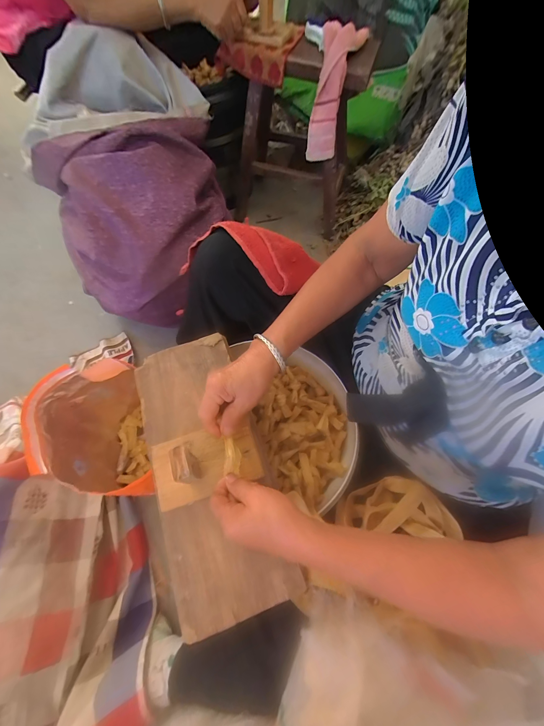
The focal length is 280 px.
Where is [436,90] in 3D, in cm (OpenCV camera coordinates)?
(47.1, -78.3, 80.5)

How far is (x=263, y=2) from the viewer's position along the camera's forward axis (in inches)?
23.88

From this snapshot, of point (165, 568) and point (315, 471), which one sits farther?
point (165, 568)

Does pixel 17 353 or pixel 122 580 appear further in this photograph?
pixel 17 353

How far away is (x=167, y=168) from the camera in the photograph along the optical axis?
0.573m

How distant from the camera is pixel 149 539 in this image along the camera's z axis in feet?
2.122

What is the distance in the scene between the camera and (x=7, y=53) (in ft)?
2.392

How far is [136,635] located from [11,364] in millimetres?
825

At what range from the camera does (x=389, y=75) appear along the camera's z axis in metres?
0.887

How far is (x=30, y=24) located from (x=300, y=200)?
2.623ft

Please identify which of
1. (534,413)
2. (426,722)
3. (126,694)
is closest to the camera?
(534,413)

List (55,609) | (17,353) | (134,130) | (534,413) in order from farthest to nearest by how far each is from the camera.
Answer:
(17,353), (134,130), (55,609), (534,413)

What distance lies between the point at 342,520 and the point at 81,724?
1.713 ft

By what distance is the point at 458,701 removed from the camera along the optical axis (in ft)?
0.930

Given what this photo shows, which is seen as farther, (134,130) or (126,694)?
(134,130)

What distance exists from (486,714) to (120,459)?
0.696 m

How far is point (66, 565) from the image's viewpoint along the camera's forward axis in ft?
1.773

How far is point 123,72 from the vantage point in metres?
0.615

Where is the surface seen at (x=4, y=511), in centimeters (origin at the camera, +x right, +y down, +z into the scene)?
(-48.4, 26.8, 50.7)

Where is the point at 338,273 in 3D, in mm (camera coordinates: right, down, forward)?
(88, -118, 369)

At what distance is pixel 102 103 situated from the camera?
67.6cm

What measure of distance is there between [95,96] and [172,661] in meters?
1.163

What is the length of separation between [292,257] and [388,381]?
219 millimetres
